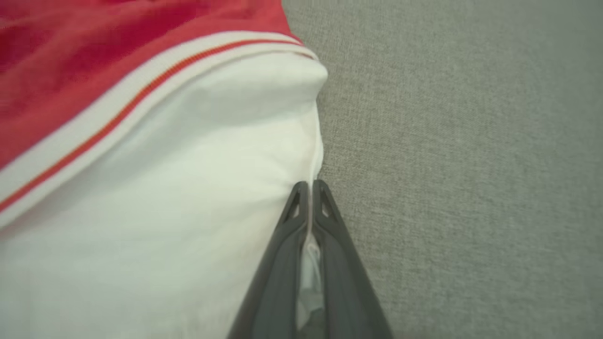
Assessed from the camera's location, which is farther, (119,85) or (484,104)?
(484,104)

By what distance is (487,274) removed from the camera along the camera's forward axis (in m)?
0.093

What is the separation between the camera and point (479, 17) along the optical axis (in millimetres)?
162

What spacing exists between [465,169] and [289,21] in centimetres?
12.0

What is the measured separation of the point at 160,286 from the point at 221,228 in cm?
2.6

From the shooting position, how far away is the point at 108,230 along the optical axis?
76 millimetres

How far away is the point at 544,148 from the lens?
12.3 centimetres

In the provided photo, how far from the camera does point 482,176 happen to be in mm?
109

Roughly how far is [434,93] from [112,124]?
5.74 inches

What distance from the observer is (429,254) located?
0.093 m

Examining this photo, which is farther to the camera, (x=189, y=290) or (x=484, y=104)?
(x=484, y=104)

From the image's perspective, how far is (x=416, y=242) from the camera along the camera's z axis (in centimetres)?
9.4

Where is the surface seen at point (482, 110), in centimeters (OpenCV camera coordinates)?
(10.0, -3.2, 12.5)

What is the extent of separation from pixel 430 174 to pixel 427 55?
7.8 cm

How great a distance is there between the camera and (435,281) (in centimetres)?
8.9

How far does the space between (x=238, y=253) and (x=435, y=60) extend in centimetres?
14.8

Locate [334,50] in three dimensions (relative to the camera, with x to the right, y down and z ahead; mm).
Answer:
(18, -65, 125)

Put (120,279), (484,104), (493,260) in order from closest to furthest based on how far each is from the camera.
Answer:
(120,279) < (493,260) < (484,104)

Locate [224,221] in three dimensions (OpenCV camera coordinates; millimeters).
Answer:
(-27, 19, 83)

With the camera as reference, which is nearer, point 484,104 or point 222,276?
point 222,276

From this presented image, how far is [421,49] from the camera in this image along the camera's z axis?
0.136m

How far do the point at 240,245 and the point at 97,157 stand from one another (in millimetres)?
56

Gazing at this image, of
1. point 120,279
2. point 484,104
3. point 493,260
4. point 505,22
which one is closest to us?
point 120,279
